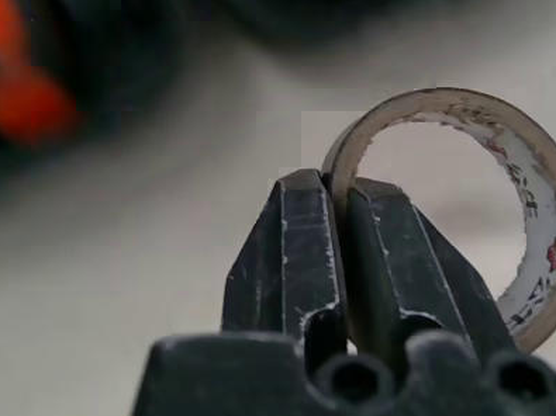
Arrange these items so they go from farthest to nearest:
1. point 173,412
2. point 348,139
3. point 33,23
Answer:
point 33,23, point 348,139, point 173,412

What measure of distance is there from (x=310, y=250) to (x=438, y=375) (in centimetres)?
2.2

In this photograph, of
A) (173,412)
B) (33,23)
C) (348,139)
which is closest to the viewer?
(173,412)

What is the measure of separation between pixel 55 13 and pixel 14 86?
22mm

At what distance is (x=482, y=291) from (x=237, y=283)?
0.101ft

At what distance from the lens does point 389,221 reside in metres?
0.08

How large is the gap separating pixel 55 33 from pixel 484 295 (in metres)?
0.12

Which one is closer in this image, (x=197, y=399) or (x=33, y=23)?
(x=197, y=399)

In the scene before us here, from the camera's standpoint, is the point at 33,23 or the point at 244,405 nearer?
the point at 244,405

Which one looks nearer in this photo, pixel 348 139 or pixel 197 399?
pixel 197 399

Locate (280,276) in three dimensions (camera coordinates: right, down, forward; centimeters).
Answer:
(0.0, 0.8, 6.9)

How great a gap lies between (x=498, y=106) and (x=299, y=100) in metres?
0.07

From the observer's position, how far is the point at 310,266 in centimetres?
7.0

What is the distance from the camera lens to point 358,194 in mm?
89

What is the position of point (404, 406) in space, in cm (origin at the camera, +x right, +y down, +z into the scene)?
(1.3, 2.0, 5.6)

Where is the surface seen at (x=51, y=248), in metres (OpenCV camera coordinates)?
(-0.059, 0.010, 0.149)

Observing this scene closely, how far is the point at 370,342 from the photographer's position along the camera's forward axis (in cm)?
6.9

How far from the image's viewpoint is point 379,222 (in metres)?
0.08

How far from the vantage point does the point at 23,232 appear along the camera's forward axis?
5.89 inches

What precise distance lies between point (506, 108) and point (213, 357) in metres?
0.07

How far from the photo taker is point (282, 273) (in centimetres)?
7.0

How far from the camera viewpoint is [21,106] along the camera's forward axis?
14.2 cm

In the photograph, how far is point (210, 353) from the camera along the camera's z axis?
6.2 centimetres
